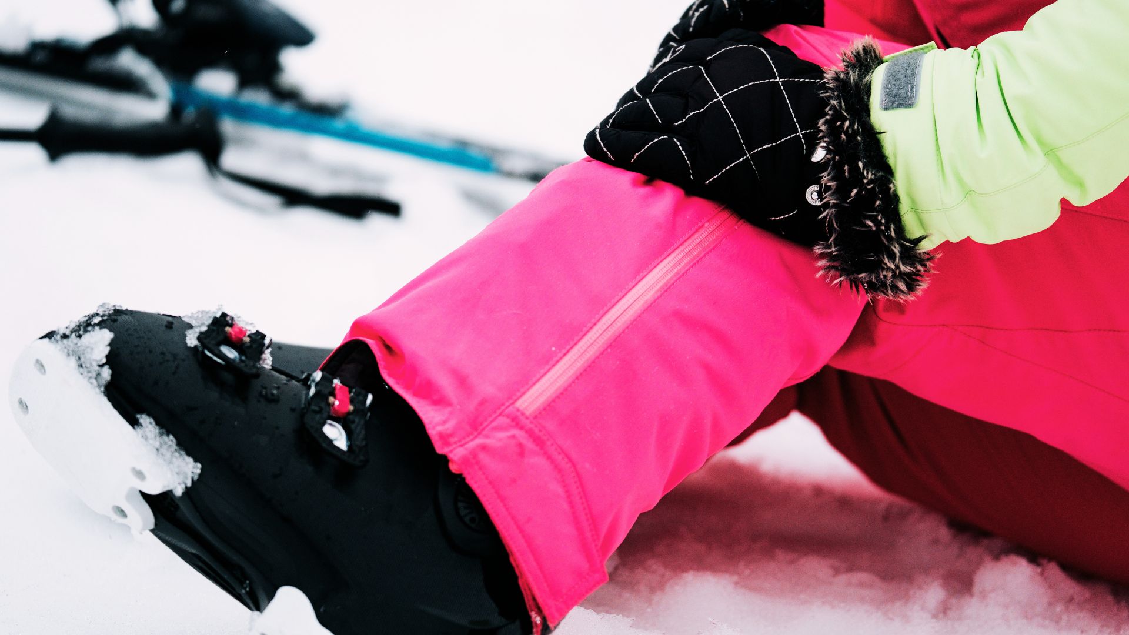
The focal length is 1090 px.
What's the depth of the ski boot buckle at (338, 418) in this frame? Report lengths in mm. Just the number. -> 618
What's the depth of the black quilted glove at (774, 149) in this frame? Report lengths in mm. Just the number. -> 656
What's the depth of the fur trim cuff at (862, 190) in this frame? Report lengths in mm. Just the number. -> 632
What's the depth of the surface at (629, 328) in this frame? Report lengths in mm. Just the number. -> 638
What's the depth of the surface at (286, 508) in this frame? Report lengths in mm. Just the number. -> 596
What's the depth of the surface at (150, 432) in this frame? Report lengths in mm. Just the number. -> 597
